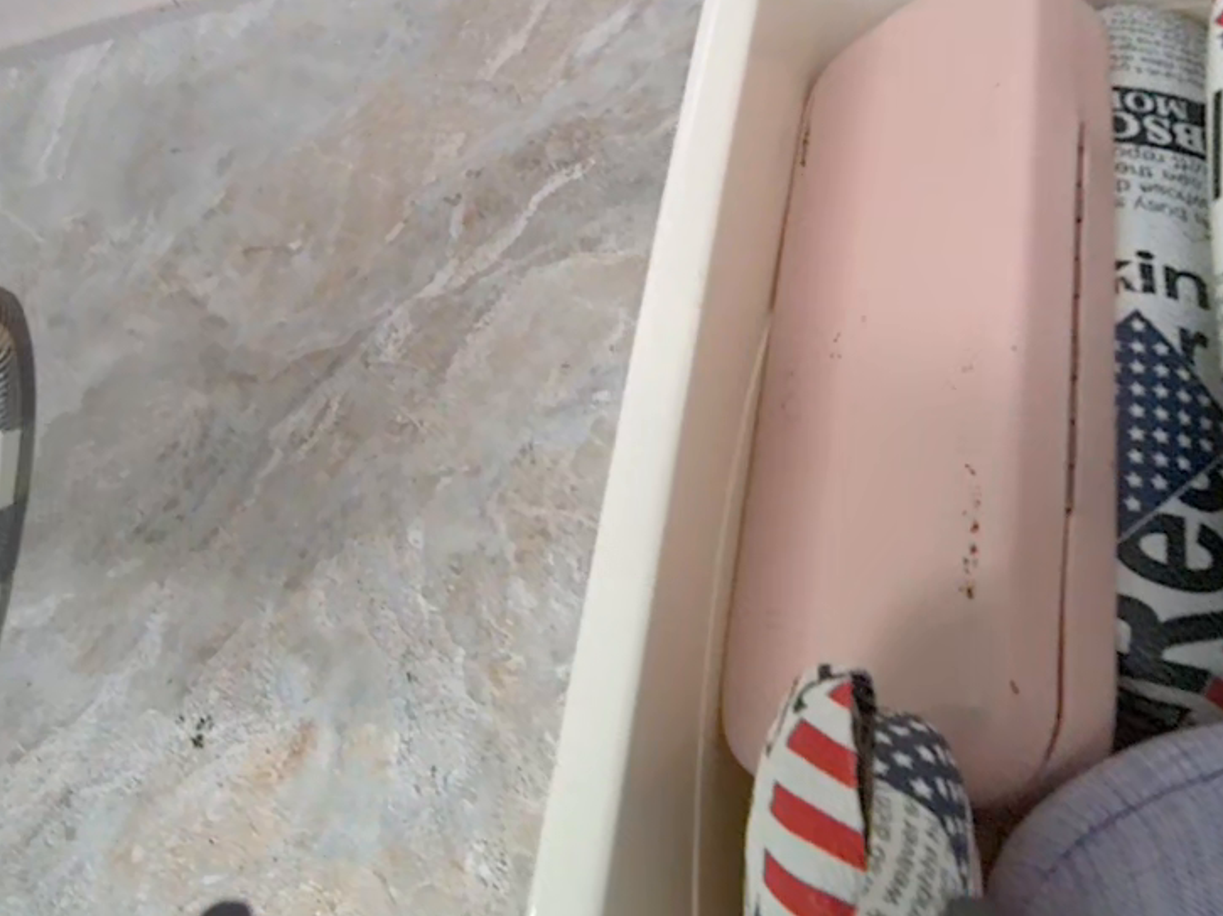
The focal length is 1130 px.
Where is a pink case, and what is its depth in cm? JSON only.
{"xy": [928, 540], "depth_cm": 19.2}
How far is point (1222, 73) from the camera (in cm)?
22.0
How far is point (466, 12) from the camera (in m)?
0.58
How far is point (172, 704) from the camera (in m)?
0.44
